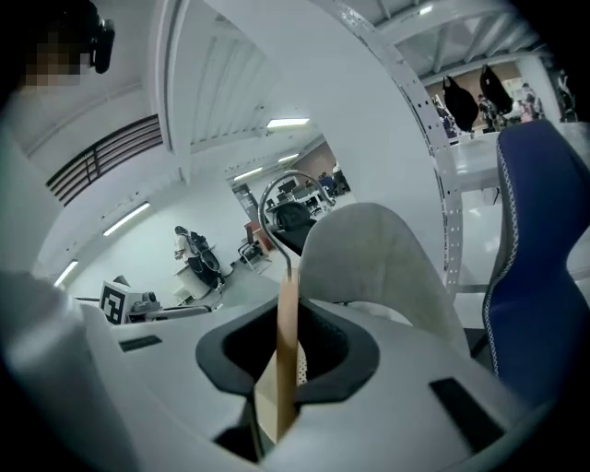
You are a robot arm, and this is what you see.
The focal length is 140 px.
Estimate depth: the surface at (368, 169). No need to be exact.
About 30 centimetres

How far does the surface at (378, 194) lie from the point of view of this shot? No need to be exact.
About 32 centimetres

Is the surface at (248, 120) nearer the camera than the surface at (238, 226) is? Return a boolean.
True

distance from the surface at (378, 194) to the surface at (368, 169)? No need to be exact.
About 7 centimetres

